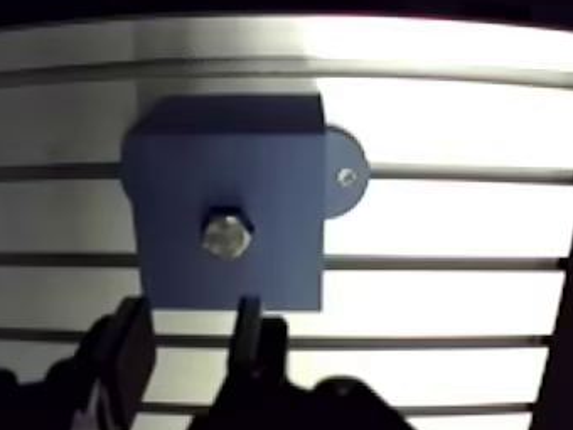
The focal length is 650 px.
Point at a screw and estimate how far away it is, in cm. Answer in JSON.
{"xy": [228, 235], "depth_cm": 24.0}
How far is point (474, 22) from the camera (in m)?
0.276
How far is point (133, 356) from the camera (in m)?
0.155
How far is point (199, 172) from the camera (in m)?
0.236
